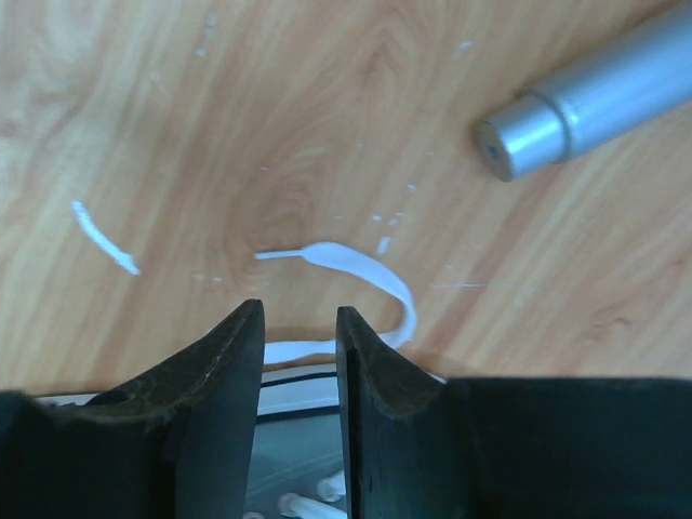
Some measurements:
What's the distance to the point at [517, 169] from the camera position (metres)?
Maybe 0.165m.

distance the point at [517, 169] and the point at [199, 226]
Measure in metres.
Estimated: 0.115m.

Find the depth of the point at [317, 353]. Measure in metres.
Estimated at 0.210m.

The point at [317, 353] to the point at [656, 91], how far (metres)?
Estimated: 0.162m.

Need depth of the point at [674, 337] from the camera. Measure in metres.
The depth is 0.284m.

Which is nearer to the camera, would you say: the point at [266, 375] or the point at [199, 226]?
the point at [199, 226]

Distance of the point at [675, 94] from camera < 0.3m? Reply YES or NO.
YES

